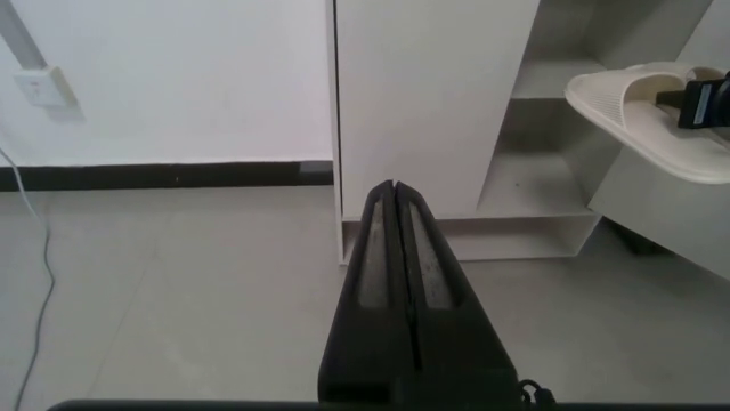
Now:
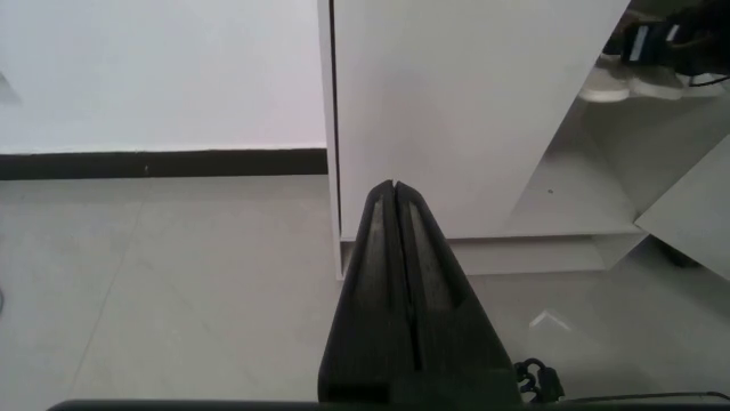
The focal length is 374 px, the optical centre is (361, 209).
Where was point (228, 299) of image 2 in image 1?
[246, 282]
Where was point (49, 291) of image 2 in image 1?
[93, 277]
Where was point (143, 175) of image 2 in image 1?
[174, 185]
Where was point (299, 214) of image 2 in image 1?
[307, 214]
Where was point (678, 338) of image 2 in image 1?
[638, 311]
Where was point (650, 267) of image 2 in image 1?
[613, 255]
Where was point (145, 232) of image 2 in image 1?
[175, 230]
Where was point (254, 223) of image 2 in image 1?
[268, 222]
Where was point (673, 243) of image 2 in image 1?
[618, 220]
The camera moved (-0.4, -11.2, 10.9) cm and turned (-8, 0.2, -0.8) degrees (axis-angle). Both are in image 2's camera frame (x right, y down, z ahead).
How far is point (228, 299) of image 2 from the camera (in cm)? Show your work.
Match in image 1: (246, 282)
Lens distortion: small
Corrected for the turn = (246, 282) rotated by (8, -0.2, 0.8) degrees = (246, 227)
Shift in y = 227 − 299 = -72 px
Pixels from centre = 227 − 209 = 18 px
Depth = (focal length × move down − pixels from centre × move ahead) / shift = (374 × (-11.2) − 18 × 10.9) / (-72) = (-4188.8 − 196.2) / (-72) = -4385 / (-72) = 60.9 cm
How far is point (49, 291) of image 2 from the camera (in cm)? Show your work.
Match in image 1: (93, 277)
Lens distortion: small
Corrected for the turn = (93, 277) rotated by (8, -0.2, 0.8) degrees = (94, 220)
Shift in y = 220 − 291 = -71 px
Pixels from centre = 220 − 209 = 11 px
Depth = (focal length × move down − pixels from centre × move ahead) / shift = (374 × (-11.2) − 11 × 10.9) / (-71) = (-4188.8 − 119.9) / (-71) = -4308.7 / (-71) = 60.7 cm
